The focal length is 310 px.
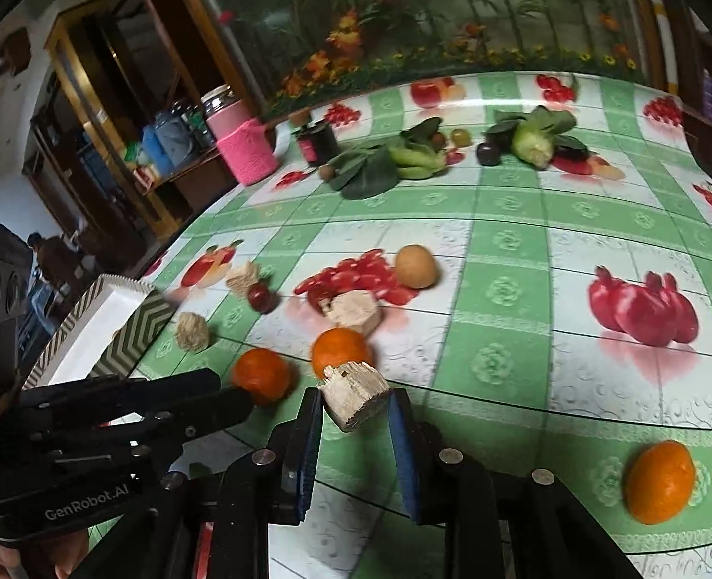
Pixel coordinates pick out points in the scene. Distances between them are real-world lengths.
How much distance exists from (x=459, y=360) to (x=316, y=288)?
0.341ft

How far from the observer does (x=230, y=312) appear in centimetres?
24.1

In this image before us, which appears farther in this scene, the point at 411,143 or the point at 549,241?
the point at 411,143

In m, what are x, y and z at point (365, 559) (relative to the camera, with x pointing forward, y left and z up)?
(0.089, -0.005, -0.109)

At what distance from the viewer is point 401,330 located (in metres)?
0.172

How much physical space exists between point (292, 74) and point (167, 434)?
1.483m

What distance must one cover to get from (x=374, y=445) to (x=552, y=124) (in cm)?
35.9

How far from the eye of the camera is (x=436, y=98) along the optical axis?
417 mm

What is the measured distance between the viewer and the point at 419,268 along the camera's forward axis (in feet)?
0.576

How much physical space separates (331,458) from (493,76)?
51.9 centimetres

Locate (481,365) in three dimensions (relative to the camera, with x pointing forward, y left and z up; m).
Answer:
(0.140, -0.063, -0.037)

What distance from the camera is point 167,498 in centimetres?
5.1

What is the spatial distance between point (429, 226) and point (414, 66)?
1.138 meters

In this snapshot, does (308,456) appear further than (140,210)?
No

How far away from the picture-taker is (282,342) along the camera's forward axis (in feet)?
0.645

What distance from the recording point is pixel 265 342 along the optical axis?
0.663 ft

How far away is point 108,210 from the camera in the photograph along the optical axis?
8.948ft

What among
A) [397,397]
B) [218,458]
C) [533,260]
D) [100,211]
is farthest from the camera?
[100,211]

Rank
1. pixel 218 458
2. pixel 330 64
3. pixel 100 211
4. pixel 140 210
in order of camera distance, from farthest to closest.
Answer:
pixel 100 211, pixel 140 210, pixel 330 64, pixel 218 458

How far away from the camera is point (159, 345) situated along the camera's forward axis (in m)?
0.249

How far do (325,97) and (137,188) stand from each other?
4.772 ft

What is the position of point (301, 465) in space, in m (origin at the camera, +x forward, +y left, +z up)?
(0.072, 0.015, -0.047)

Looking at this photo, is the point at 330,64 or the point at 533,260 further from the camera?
the point at 330,64
